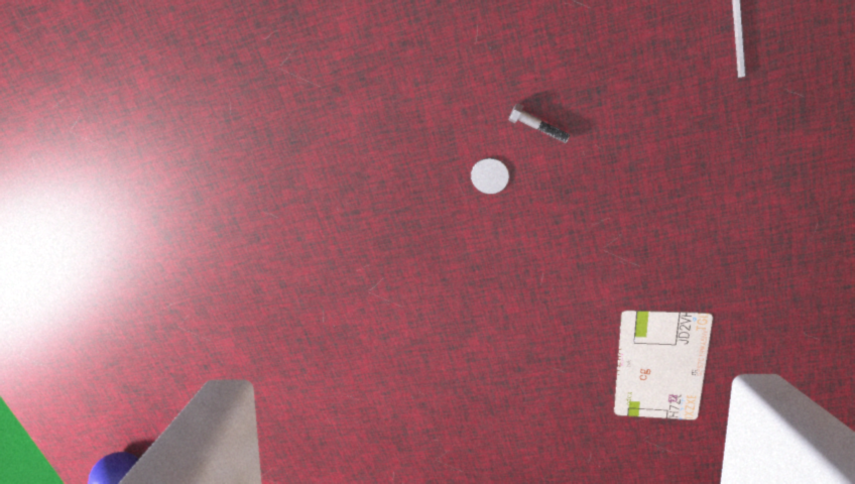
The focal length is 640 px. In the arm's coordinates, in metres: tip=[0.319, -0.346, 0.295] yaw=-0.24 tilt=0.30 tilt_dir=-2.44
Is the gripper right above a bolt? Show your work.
Bolt: pixel (537, 123)
Spot straight below the gripper: (536, 62)
Gap right in the picture ≈ 0.004 m
Gap up in the picture ≈ -0.032 m
Picture right, in the arm's axes = (cos(yaw), sin(yaw)) = (cos(-0.24), sin(-0.24)) = (0.971, -0.238)
Picture up, in the arm's axes = (-sin(yaw), cos(yaw)) = (0.238, 0.971)
Move = gap right × picture right + gap up × picture up = 0.004 × (0.971, -0.238) + (-0.032) × (0.238, 0.971) = (-0.004, -0.032) m
Target = tip + move = (0.319, -0.346) + (-0.004, -0.032) = (0.315, -0.378) m
Distance to move = √((-0.004)² + (-0.032)²) = 0.032 m
Lined up (within 0.02 m)? 0.032 ≥ 0.02, so no
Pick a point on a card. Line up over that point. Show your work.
Card: pixel (661, 363)
Spot straight below the gripper: (536, 62)
Gap right in the picture ≈ 0.094 m
Gap up in the picture ≈ -0.191 m
Picture right, in the arm's axes = (cos(yaw), sin(yaw)) = (cos(-0.24), sin(-0.24)) = (0.971, -0.238)
Picture up, in the arm's axes = (-sin(yaw), cos(yaw)) = (0.238, 0.971)
Move = gap right × picture right + gap up × picture up = 0.094 × (0.971, -0.238) + (-0.191) × (0.238, 0.971) = (0.046, -0.208) m
Target = tip + move = (0.319, -0.346) + (0.046, -0.208) = (0.365, -0.554) m
Distance to move = √(0.046² + (-0.208)²) = 0.213 m
Already lined up (within 0.02 m)? 0.213 ≥ 0.02, so no
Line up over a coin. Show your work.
Coin: pixel (490, 175)
Spot straight below the gripper: (536, 62)
Gap right in the picture ≈ -0.022 m
Gap up in the picture ≈ -0.066 m
Picture right, in the arm's axes = (cos(yaw), sin(yaw)) = (cos(-0.24), sin(-0.24)) = (0.971, -0.238)
Picture up, in the arm's axes = (-sin(yaw), cos(yaw)) = (0.238, 0.971)
Move = gap right × picture right + gap up × picture up = -0.022 × (0.971, -0.238) + (-0.066) × (0.238, 0.971) = (-0.037, -0.059) m
Target = tip + move = (0.319, -0.346) + (-0.037, -0.059) = (0.282, -0.405) m
Distance to move = √((-0.037)² + (-0.059)²) = 0.070 m
Already lined up (within 0.02 m)? 0.070 ≥ 0.02, so no
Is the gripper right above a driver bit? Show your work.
Driver bit: pixel (739, 37)
Spot straight below the gripper: (536, 62)
Gap right in the picture ≈ 0.099 m
Gap up in the picture ≈ 0.015 m
Picture right, in the arm's axes = (cos(yaw), sin(yaw)) = (cos(-0.24), sin(-0.24)) = (0.971, -0.238)
Picture up, in the arm's axes = (-sin(yaw), cos(yaw)) = (0.238, 0.971)
Move = gap right × picture right + gap up × picture up = 0.099 × (0.971, -0.238) + 0.015 × (0.238, 0.971) = (0.100, -0.009) m
Target = tip + move = (0.319, -0.346) + (0.100, -0.009) = (0.419, -0.355) m
Distance to move = √(0.100² + (-0.009)²) = 0.100 m
Lined up (within 0.02 m)? 0.100 ≥ 0.02, so no
